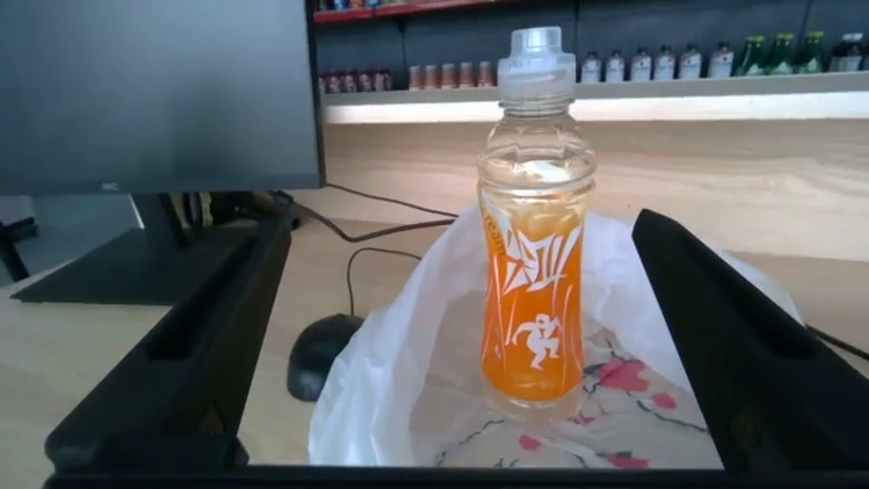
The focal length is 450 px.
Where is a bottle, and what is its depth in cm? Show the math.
Location: (535, 167)
Opposite edges: (482, 220), (584, 220)
Apparent size = 584 - 482 = 102 px
True size ≈ 5.4 cm
Depth = focal length × true size / apparent size = 450 × 5.4 / 102 = 23.8 cm
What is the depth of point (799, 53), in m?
1.453
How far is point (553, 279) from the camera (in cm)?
24.8
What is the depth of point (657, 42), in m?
1.613
